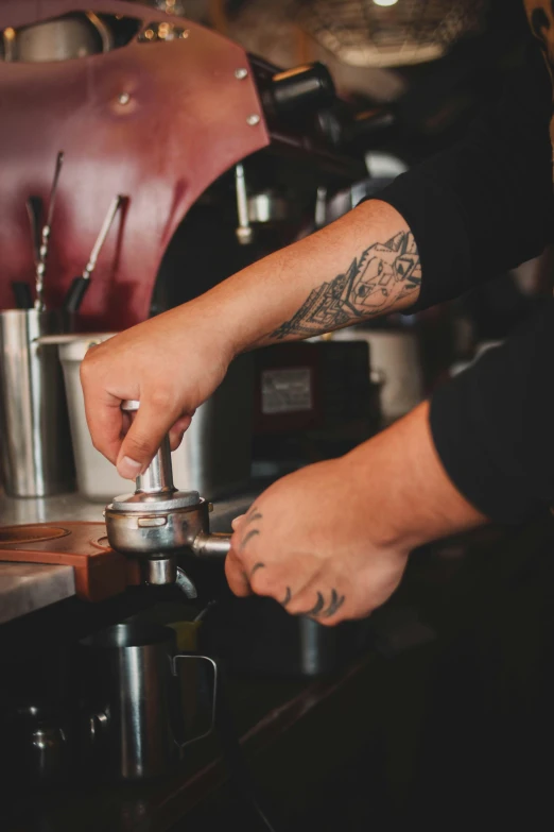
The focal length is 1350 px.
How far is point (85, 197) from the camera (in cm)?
117.0
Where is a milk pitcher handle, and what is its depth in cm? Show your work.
Pixel: (213, 697)
Endpoints: (196, 656), (201, 739)
Apparent size = √((201 - 196)² + (739 - 656)²) = 83 px
Actual size ≈ 5.8 cm
Distance = focal length · actual size / apparent size = 1350 · 5.8 / 83 = 94.3 cm
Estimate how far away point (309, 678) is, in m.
1.17
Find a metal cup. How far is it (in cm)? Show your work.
Pixel: (143, 699)
Endpoints: (141, 623), (146, 777)
Apparent size = √((146 - 141)² + (777 - 623)²) = 154 px
Actual size ≈ 10.5 cm
Distance = focal length · actual size / apparent size = 1350 · 10.5 / 154 = 92.0 cm
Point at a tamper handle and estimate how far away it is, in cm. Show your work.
Pixel: (157, 464)
Endpoints: (135, 401), (163, 493)
Apparent size = √((163 - 135)² + (493 - 401)²) = 96 px
Actual size ≈ 6.0 cm
Distance = focal length · actual size / apparent size = 1350 · 6.0 / 96 = 84.4 cm
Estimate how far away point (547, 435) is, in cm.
69.3
